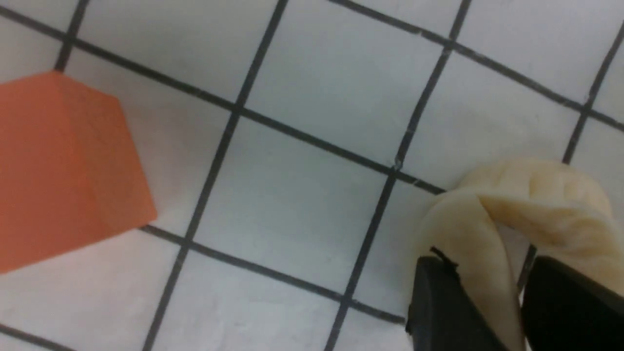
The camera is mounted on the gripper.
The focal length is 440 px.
| depth reading for the point at x=531, y=61 | 139 mm |
| the point at x=404, y=201 distance from viewpoint | 135 mm |
| the point at x=68, y=63 distance to camera | 123 mm |
| the point at x=263, y=298 z-depth | 131 mm |
| sensor-to-point at x=203, y=112 distance | 127 mm |
